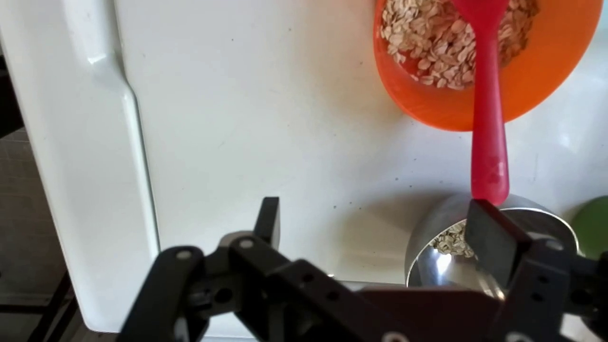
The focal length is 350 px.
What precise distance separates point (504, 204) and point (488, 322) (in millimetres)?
171

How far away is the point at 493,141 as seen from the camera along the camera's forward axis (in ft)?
0.645

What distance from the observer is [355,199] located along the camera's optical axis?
29.5cm

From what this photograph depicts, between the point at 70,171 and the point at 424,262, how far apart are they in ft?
1.019

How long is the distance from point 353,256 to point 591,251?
0.641ft

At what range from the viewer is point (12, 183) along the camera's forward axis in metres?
1.358

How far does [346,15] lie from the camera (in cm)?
22.6

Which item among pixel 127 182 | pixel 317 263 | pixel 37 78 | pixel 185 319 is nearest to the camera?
pixel 185 319

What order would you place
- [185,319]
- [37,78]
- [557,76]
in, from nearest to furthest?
[185,319]
[557,76]
[37,78]

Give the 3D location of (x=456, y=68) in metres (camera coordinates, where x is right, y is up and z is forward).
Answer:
(0.101, 0.070, 0.235)

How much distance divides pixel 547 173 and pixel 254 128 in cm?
23.8

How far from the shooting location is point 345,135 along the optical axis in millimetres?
266

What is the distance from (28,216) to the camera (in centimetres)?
143.2

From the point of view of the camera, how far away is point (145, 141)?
0.890 ft

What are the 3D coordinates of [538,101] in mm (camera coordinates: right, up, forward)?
(137, 42, 207)

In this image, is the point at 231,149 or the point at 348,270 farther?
the point at 348,270

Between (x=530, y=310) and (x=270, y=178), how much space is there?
0.731ft

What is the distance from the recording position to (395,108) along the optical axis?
10.08 inches

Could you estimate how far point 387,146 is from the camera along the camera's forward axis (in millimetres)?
271

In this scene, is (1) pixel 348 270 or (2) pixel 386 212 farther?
(1) pixel 348 270

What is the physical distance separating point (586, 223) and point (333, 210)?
0.213 metres

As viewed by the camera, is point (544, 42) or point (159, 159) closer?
point (544, 42)

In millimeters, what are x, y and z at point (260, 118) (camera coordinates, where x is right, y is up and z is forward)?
(-34, 40, 260)
